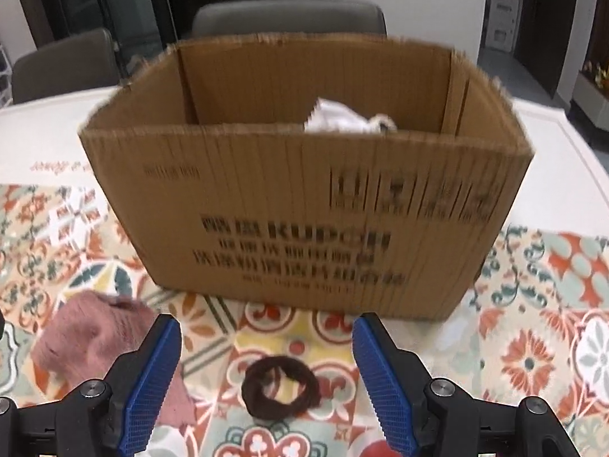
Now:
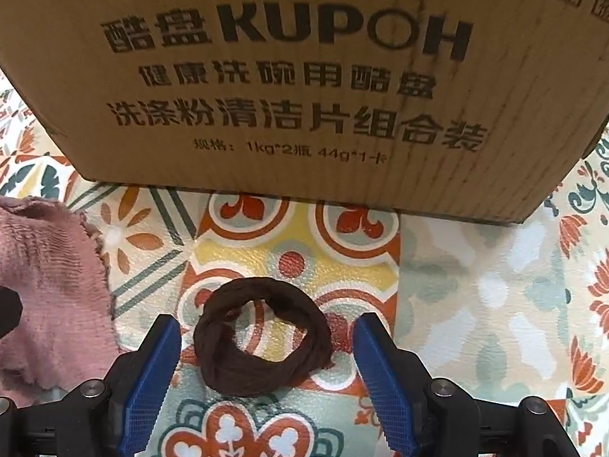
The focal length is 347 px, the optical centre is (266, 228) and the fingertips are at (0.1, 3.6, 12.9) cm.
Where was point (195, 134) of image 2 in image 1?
[244, 273]
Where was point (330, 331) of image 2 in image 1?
[319, 386]
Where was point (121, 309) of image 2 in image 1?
[188, 372]
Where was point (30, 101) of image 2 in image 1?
[132, 237]
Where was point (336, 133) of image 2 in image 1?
[324, 278]
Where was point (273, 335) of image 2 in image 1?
[285, 388]
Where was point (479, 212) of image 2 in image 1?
[414, 315]
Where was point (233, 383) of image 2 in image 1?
[262, 416]
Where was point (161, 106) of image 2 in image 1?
[227, 257]
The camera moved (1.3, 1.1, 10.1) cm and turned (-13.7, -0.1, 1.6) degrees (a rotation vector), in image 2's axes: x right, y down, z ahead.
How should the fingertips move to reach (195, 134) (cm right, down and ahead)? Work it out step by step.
Match in image 1: (244, 273)
Lens distortion: too large to triangulate
Depth by eye ≈ 12.5 cm
Right of the camera = (x - centre x) · depth / focal length = (195 - 266) · 12.5 / 347 = -2.6 cm
Down from the camera = (y - centre y) · depth / focal length = (134 - 228) · 12.5 / 347 = -3.4 cm
Offset = (right, down, depth) - fingertips = (-2.6, -3.4, 12.5) - (0.1, 3.6, 12.9) = (-2.7, -7.0, -0.4) cm
Is that point where the fingertips would close? no
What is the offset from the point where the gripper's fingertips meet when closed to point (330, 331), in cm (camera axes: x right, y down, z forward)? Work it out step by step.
Match in image 1: (319, 386)
Lens distortion: too large to triangulate
Depth by eye ≈ 12.0 cm
Right of the camera ≈ 2.3 cm
Down from the camera ≈ 3.7 cm
Offset = (right, down, depth) - fingertips = (2.3, 3.7, 12.0) - (0.1, 3.6, 12.9) = (2.2, 0.1, -0.9) cm
Is that point where the fingertips would close? maybe
